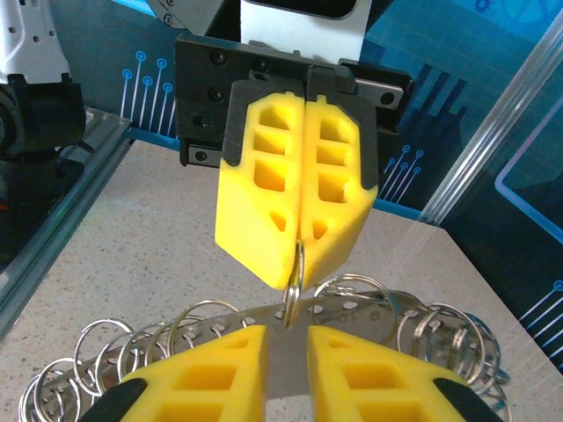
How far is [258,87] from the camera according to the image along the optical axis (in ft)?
0.40

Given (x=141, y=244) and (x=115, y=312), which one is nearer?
(x=115, y=312)

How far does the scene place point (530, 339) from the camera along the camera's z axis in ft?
1.84

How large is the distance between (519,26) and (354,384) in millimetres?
833

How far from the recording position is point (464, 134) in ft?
2.54

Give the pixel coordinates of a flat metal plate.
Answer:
[352,308]

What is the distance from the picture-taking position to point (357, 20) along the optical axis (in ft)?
0.43

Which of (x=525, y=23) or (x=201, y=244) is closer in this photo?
(x=201, y=244)

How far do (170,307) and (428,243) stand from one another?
0.56m

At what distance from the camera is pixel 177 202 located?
0.51 metres

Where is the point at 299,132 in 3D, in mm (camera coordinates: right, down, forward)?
(5, -27, 113)

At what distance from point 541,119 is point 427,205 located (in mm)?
295

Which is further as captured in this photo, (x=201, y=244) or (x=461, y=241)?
(x=461, y=241)

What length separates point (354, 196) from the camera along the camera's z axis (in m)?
0.11

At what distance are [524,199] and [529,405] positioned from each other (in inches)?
15.63

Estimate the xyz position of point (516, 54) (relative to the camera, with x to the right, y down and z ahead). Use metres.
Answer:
(0.471, -0.322, 0.686)

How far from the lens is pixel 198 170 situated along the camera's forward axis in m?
0.61

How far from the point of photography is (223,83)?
5.40 inches
